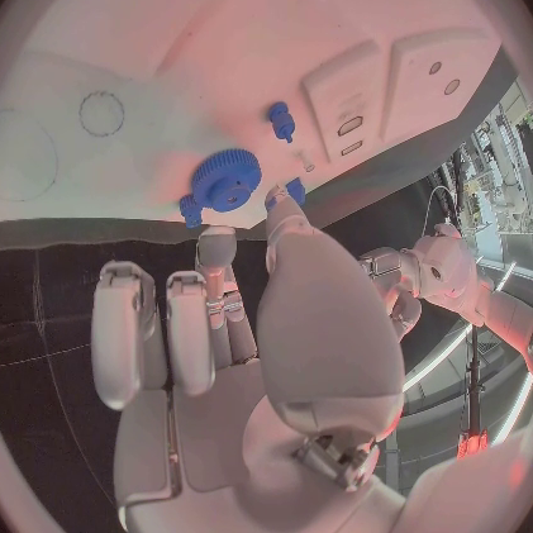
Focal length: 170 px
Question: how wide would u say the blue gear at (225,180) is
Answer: 0.057 metres

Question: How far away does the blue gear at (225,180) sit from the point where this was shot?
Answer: 0.123 metres

